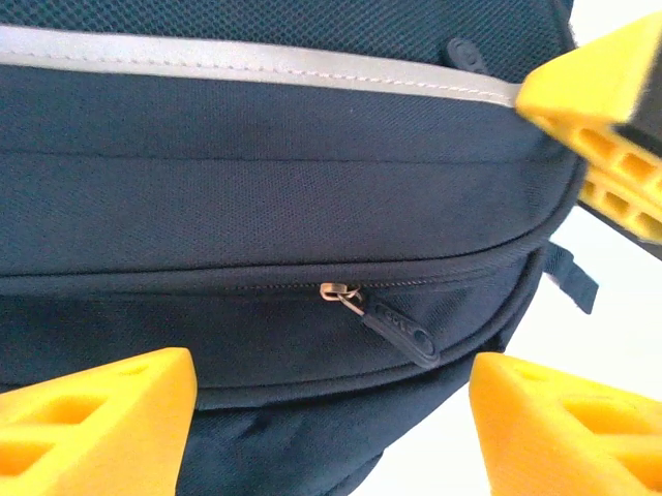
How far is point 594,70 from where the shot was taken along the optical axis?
0.111m

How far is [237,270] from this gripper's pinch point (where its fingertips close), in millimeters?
41

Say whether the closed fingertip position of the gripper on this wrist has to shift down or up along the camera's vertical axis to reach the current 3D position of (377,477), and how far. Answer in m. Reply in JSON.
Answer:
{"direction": "down", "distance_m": 0.099}

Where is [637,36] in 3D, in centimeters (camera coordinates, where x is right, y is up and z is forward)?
(8.1, 5.5, 10.4)

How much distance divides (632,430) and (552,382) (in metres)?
0.013

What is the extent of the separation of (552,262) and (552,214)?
0.474ft

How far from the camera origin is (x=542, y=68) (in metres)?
0.128

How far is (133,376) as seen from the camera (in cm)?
7.6

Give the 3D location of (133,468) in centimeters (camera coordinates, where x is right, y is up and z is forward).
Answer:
(-3.4, -3.8, 6.9)

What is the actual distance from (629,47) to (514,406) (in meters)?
0.098

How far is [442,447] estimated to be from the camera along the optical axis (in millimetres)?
240

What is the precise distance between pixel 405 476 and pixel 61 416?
209 mm

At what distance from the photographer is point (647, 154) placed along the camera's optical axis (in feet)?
0.330

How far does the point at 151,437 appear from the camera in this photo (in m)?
0.074

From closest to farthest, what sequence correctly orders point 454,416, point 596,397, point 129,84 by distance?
point 596,397 → point 129,84 → point 454,416

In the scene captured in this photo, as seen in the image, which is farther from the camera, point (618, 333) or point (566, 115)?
point (618, 333)

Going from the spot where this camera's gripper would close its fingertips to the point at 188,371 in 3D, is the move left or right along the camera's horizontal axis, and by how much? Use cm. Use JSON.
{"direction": "left", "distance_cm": 3.3}

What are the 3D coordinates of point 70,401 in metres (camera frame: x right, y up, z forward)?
(-0.046, -0.028, 0.071)

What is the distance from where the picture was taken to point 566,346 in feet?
0.939

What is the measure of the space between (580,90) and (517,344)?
20.1 cm

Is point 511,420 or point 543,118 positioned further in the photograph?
point 543,118

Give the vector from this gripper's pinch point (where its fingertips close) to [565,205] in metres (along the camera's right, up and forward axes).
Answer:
(0.082, 0.045, 0.045)

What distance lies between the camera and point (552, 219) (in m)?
0.142

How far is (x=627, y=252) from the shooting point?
32.2 cm

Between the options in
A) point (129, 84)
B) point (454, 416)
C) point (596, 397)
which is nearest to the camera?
point (596, 397)

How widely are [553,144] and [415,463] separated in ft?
0.618
